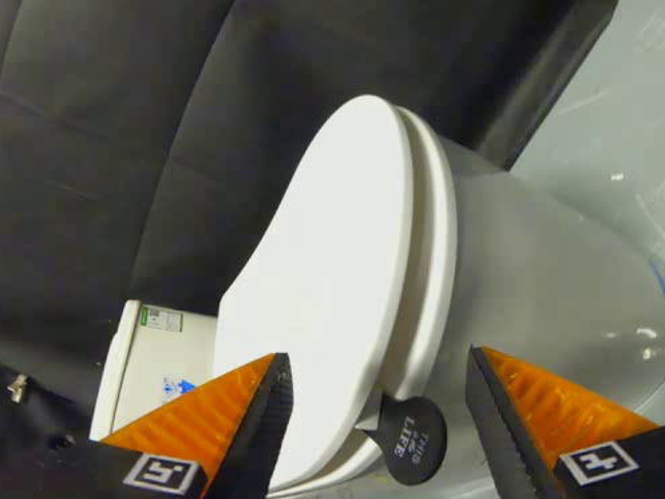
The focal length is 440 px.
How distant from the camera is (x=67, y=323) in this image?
947 mm

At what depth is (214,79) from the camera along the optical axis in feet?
2.062

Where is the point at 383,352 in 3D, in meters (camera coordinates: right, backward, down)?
(0.019, -0.170, 0.048)

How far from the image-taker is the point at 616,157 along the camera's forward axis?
1.652ft

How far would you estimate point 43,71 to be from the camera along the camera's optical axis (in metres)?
0.571

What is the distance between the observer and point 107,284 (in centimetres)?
87.8

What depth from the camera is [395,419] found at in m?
0.162

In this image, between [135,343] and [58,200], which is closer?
[135,343]

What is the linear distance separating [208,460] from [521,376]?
0.094 m

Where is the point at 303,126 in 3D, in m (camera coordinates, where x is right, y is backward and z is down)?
(-0.052, -0.702, -0.232)

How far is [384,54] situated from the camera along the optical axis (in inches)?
24.84

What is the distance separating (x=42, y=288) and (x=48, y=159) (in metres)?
0.382

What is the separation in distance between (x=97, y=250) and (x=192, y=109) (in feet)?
1.337

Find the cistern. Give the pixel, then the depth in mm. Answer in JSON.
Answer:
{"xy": [158, 360], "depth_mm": 541}

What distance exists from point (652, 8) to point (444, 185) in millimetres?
649

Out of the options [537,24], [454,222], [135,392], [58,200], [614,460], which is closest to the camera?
[614,460]

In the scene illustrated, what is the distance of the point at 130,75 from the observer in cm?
60.4

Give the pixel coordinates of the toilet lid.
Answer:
[325, 280]
